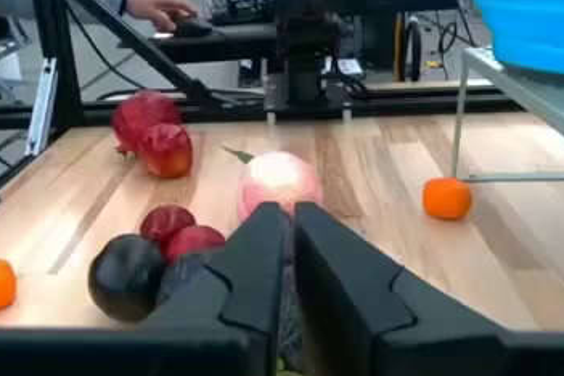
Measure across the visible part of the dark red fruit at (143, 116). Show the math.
Actual span: about 8.0 cm
Opposite edges: (115, 136), (170, 99)
Span in the image = sqrt((170 - 115)^2 + (136 - 99)^2) = 66 px
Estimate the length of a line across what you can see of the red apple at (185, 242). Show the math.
Actual span: about 3.8 cm
Opposite edges: (168, 248), (217, 232)
Span in the image = sqrt((217 - 168)^2 + (248 - 232)^2) = 52 px
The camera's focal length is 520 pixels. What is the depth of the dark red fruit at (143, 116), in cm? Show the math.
Depth = focal length * actual span / span in the image = 520 * 8.0 / 66 = 63.0 cm
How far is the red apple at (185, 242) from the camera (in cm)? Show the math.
Depth = focal length * actual span / span in the image = 520 * 3.8 / 52 = 38.0 cm
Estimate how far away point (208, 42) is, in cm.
109.9
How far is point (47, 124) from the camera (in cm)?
71.8
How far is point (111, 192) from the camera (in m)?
0.57
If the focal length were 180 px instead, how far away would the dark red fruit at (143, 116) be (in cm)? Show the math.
Depth = focal length * actual span / span in the image = 180 * 8.0 / 66 = 21.8 cm
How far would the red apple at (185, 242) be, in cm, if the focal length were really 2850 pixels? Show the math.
Depth = focal length * actual span / span in the image = 2850 * 3.8 / 52 = 208.3 cm
